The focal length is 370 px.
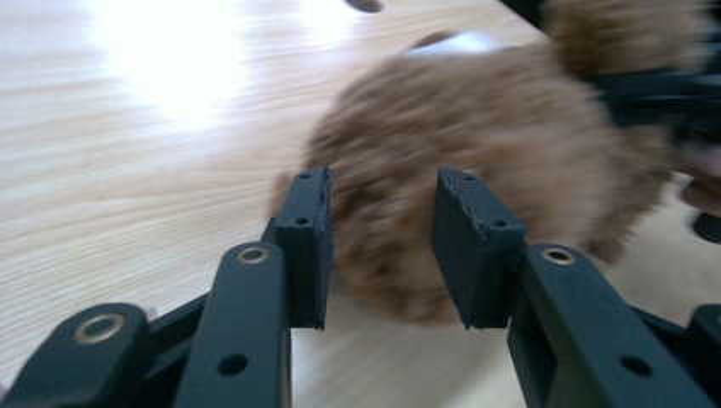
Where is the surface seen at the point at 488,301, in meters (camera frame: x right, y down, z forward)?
(0.029, 0.022, 0.082)

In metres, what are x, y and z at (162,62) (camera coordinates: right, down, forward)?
(-0.149, -0.107, 0.276)

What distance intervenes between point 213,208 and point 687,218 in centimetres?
39.7

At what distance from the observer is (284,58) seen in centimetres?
32.1

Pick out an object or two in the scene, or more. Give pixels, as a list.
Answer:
- blurred bear (495, 128)

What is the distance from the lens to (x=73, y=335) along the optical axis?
5.6 centimetres

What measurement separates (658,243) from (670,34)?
0.667ft

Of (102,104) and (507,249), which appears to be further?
(102,104)

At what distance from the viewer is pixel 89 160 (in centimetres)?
21.0

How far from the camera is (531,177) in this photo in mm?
129

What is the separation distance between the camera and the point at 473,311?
0.274ft

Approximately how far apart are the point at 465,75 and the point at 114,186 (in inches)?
7.57

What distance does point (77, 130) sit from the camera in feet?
0.725

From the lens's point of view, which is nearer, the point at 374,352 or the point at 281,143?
the point at 374,352

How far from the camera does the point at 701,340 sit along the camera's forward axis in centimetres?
5.9

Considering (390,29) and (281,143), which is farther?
(390,29)

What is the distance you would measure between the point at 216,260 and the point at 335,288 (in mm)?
65

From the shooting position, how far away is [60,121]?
22.1 centimetres
